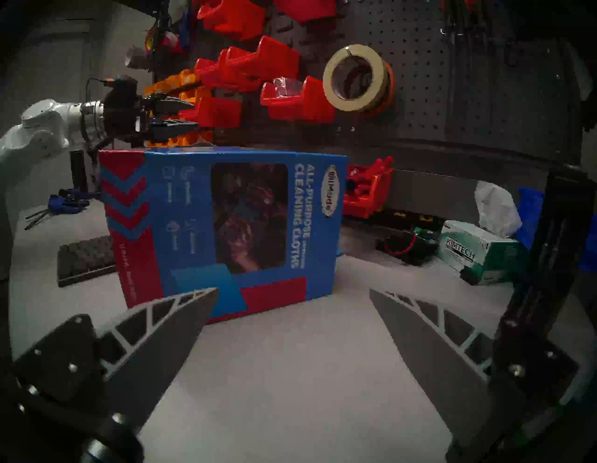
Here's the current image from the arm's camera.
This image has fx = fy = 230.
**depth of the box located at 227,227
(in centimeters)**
That's 21.3 cm.

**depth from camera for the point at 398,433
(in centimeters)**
Looks like 13.6 cm.

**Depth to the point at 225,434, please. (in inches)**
Looks like 5.3 in.

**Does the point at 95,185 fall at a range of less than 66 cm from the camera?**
nope

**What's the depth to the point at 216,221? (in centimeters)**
It's roughly 20.6 cm from the lens.

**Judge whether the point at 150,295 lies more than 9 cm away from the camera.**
yep

